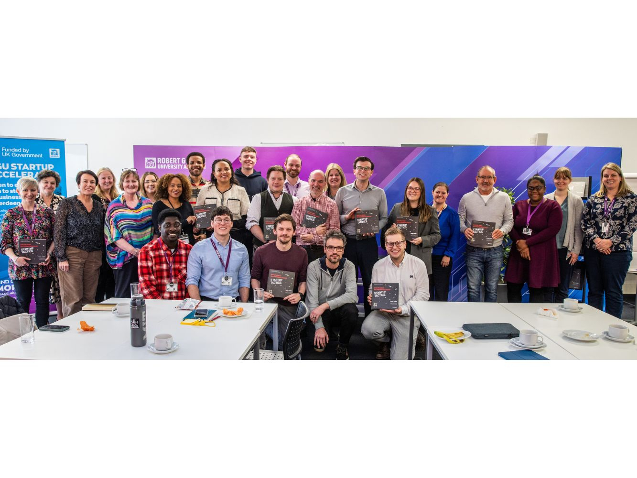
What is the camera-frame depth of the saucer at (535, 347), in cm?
240.6
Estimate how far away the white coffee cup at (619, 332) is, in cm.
249.8
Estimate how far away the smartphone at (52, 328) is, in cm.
251.8
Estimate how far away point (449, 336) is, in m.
2.52
